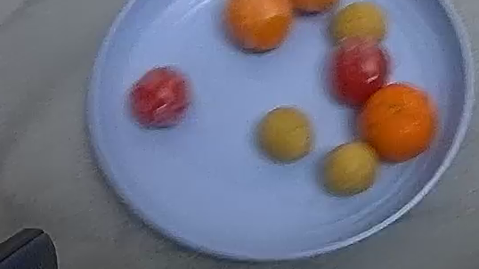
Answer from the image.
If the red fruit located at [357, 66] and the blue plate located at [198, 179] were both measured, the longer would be the blue plate.
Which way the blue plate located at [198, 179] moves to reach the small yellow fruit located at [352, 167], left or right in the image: right.
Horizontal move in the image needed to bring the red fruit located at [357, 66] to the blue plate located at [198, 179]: left.
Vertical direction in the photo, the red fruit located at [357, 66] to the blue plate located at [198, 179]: down.
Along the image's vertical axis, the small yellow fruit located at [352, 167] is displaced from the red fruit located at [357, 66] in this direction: down.
